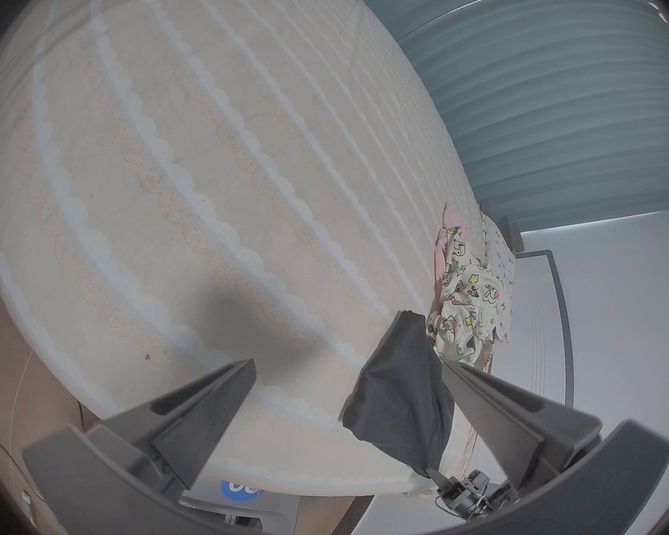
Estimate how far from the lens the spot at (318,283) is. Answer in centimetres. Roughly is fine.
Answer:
20 cm
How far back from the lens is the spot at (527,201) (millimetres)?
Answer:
1127 mm
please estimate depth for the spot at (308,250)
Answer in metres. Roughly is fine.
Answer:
0.20 m
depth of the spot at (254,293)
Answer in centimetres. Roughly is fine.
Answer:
16 cm
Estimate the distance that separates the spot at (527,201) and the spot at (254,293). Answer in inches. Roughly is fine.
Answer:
75 in
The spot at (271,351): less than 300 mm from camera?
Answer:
Yes
